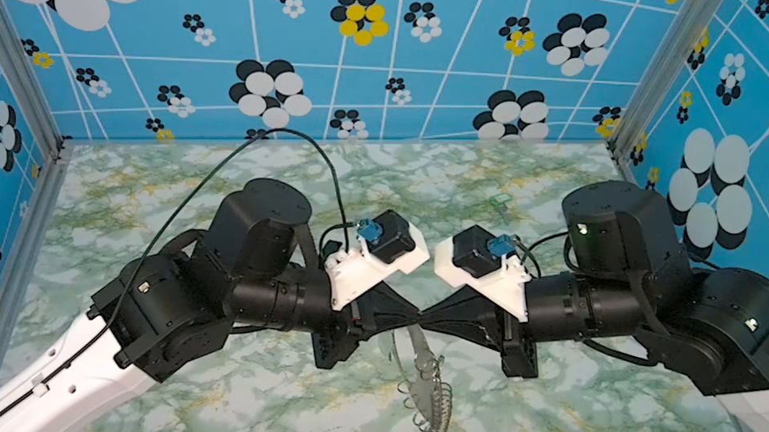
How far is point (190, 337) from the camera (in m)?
0.425
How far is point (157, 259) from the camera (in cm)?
46.3
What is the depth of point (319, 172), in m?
1.173
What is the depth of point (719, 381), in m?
0.418
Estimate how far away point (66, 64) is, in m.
1.119
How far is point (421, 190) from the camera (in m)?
1.148
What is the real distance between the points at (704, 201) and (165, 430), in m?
0.960
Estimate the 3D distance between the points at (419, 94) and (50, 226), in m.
0.748
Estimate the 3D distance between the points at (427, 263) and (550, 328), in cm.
12.0
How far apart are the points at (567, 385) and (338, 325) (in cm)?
58.2
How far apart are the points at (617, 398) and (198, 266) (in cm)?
73.7
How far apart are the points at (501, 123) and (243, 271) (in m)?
0.919
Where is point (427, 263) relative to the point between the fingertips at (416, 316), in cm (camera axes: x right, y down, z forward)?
-0.7, -6.0, -8.5
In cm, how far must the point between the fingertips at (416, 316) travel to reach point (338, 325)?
10.8
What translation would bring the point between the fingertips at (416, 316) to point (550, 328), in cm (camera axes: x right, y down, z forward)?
9.8, -0.4, -7.2
